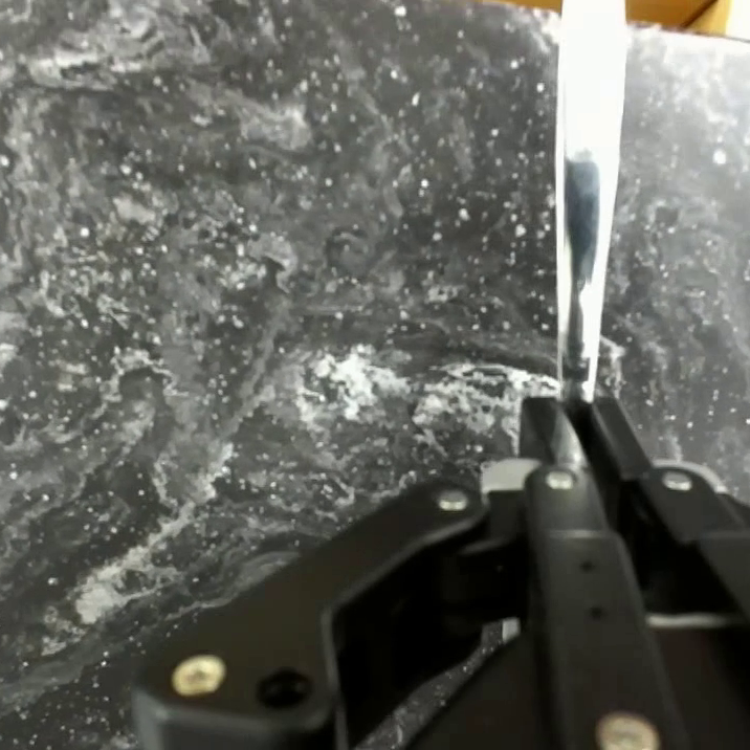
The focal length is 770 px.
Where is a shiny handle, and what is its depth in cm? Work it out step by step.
Location: (593, 41)
Endpoints: (555, 196), (614, 200)
Apparent size = √((614 − 555)² + (200 − 196)²) = 59 px
Real size ≈ 1.1 cm
Distance from the camera = focal length × real size / apparent size = 770 × 1.1 / 59 = 14.4 cm
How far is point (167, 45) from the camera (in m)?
0.20
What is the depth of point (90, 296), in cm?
20.6
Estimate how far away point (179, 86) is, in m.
0.20
